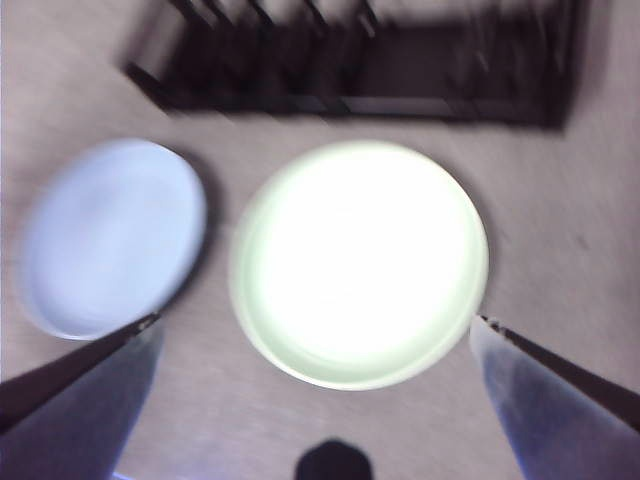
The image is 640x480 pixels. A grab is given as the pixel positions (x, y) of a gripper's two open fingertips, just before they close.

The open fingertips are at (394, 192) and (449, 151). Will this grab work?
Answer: Yes

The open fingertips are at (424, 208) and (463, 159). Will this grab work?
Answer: Yes

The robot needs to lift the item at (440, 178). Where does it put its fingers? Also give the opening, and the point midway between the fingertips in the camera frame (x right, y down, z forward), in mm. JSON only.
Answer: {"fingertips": [[426, 196], [455, 169]], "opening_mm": 33, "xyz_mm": [94, -46, 374]}

